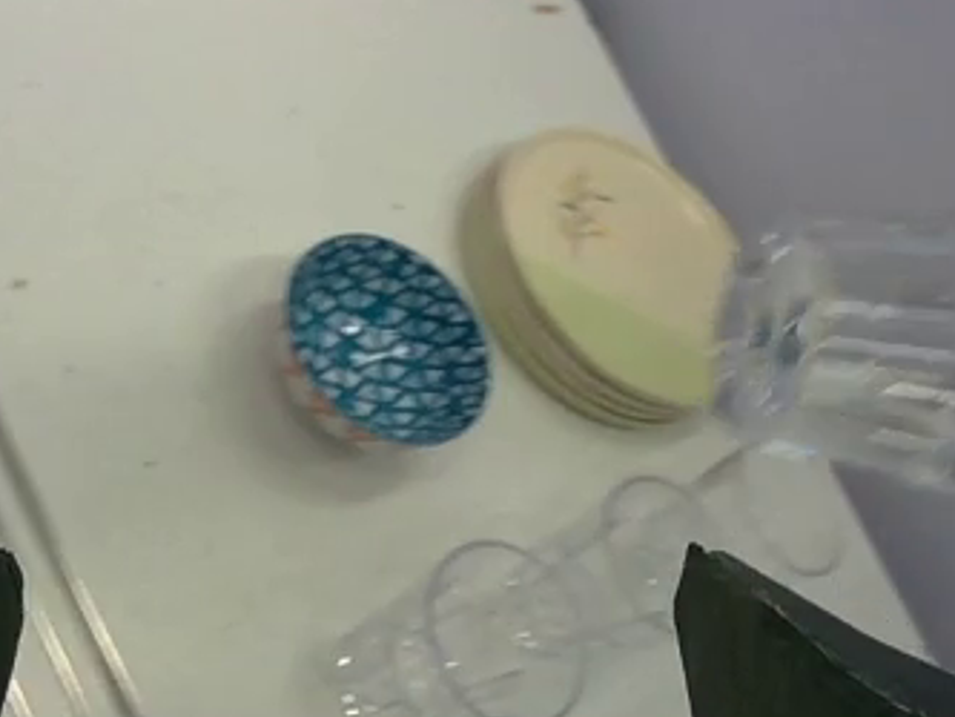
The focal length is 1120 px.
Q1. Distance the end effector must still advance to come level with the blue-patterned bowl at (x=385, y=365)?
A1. The fingertips would come level with the blue-patterned bowl at (x=385, y=365) after a forward move of 13.6 in.

